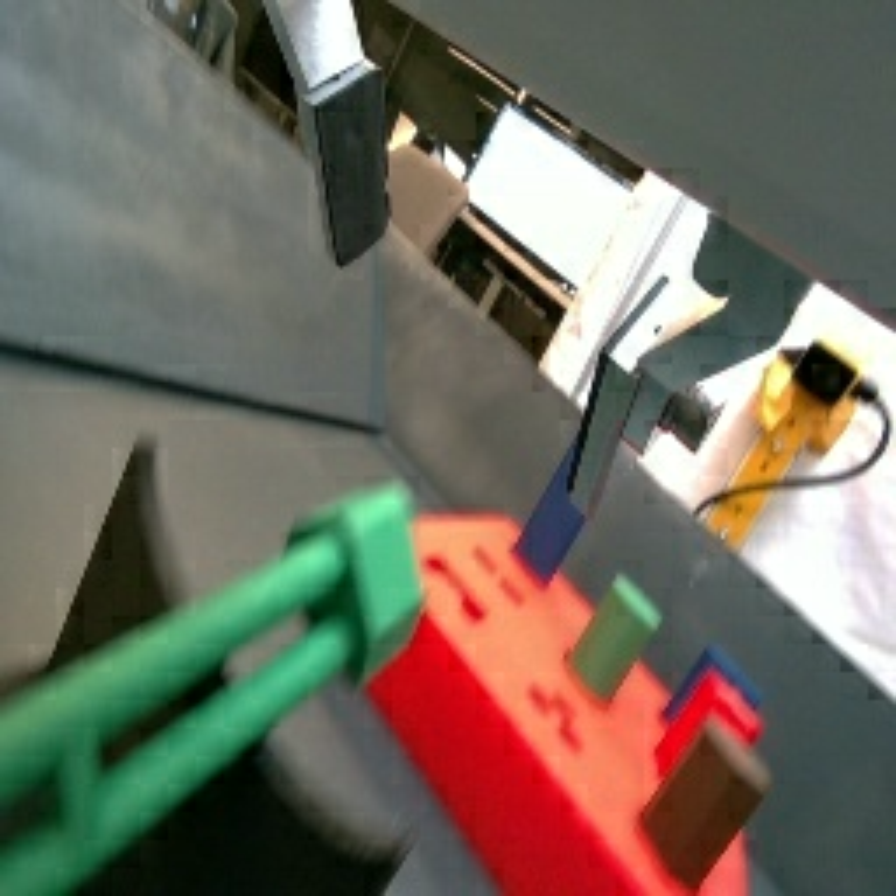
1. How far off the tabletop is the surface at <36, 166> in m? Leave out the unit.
0.064
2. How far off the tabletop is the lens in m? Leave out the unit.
0.162
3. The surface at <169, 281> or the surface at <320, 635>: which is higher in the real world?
surface at <320, 635>
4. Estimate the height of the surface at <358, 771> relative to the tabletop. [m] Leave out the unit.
0.000
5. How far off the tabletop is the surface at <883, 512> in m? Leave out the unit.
0.246
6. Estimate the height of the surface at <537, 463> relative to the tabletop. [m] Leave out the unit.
0.083
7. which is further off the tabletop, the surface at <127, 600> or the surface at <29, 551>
surface at <127, 600>
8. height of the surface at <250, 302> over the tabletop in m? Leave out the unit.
0.049
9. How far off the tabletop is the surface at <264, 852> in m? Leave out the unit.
0.047
